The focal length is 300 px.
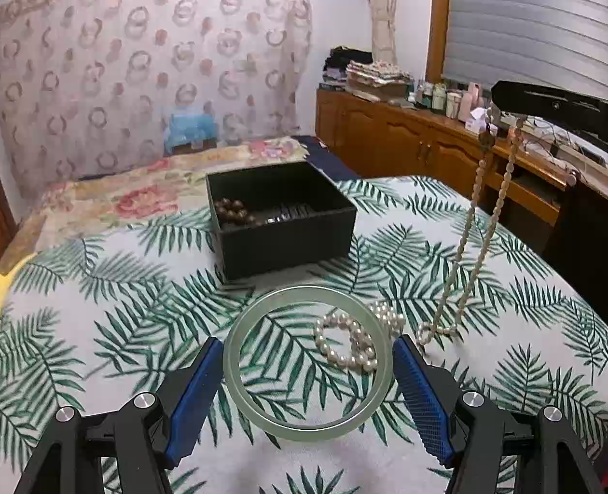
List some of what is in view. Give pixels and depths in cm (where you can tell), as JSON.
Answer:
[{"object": "pearl bracelet", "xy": [346, 339]}, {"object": "black box", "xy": [283, 221], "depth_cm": 24.9}, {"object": "bangle", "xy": [307, 363]}, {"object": "long bead necklace", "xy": [466, 231]}, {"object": "leaf-print cloth", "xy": [116, 302], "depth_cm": 23.7}]

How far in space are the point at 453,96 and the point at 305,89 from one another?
3.778ft

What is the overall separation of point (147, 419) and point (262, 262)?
0.211m

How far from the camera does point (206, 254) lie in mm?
299

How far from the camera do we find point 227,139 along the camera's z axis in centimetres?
201.8

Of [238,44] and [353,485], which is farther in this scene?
[238,44]

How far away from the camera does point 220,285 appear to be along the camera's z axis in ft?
0.864

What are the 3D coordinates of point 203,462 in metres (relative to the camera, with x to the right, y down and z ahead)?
(-0.063, 0.131, 0.139)

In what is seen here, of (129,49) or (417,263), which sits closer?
(417,263)

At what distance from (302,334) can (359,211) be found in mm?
203

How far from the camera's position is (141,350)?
200 mm

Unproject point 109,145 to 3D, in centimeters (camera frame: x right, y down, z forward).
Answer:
(-132.6, -71.0, 162.8)

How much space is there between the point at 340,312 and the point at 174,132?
1.990 m

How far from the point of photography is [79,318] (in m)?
0.217

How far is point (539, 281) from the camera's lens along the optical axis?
0.938 ft

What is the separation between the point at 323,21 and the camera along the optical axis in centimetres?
178.7

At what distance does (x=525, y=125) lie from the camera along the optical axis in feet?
3.829
